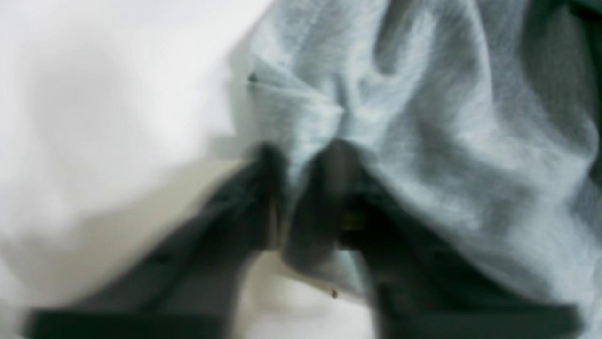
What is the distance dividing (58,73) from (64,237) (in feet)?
0.259

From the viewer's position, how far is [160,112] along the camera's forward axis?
0.117 meters

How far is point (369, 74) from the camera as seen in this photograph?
0.115 m

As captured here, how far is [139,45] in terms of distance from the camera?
12.0 centimetres

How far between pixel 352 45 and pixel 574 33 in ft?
0.359

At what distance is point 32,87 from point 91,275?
3.80 inches

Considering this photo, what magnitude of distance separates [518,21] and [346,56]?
86 millimetres

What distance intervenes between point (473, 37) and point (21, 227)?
0.748 feet

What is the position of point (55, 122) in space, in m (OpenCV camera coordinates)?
(-0.120, -0.024, 0.120)

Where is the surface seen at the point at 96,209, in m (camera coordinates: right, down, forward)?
(-0.096, 0.017, 0.116)

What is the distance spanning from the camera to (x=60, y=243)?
11.6 centimetres

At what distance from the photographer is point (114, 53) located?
0.396ft

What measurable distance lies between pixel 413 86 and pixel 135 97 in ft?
0.427

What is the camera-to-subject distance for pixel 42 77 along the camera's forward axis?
12.3 cm

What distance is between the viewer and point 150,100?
0.387 feet

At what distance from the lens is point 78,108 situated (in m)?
0.120

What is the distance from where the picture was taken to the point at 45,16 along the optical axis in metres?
0.125

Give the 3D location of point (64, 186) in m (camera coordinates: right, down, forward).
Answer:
(-0.113, 0.007, 0.118)
